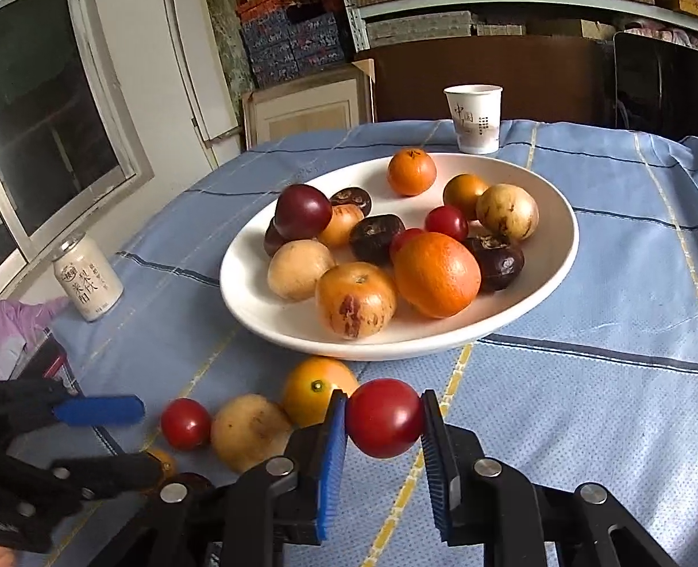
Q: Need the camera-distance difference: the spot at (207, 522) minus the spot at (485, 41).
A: around -86.4 cm
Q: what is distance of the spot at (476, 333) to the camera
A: around 14.6 cm
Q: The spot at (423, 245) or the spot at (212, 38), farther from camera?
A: the spot at (212, 38)
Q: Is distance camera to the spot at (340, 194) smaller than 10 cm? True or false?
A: false
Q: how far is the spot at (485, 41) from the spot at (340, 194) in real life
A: around 106.6 cm
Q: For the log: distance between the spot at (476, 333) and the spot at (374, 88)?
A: around 130.4 cm
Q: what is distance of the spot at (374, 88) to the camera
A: around 120.0 cm
